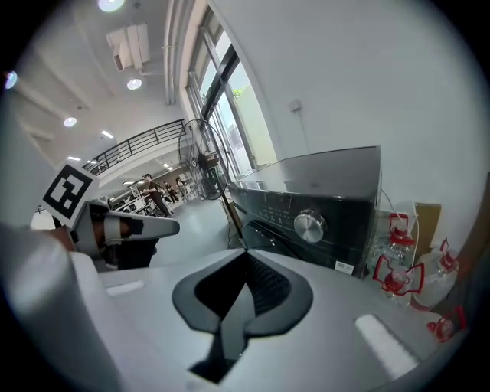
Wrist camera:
> Say whether the silver dial near (309,226) sits closer to the lens than pixel (260,102) does. Yes or no?
Yes
> Less than 100 cm between the lens and pixel (232,122)? Yes or no?
No
> which one closer to camera, pixel (300,229) or pixel (157,131)?
That would be pixel (300,229).
> I need to know which of pixel (175,241) and pixel (273,128) is farther from the camera.
I think pixel (175,241).
> In this picture, how far from the camera is pixel (165,108)?
346 cm or so.
> What's the straight distance from pixel (232,122) over to the silver dial near (309,226)?
Close to 254 cm.
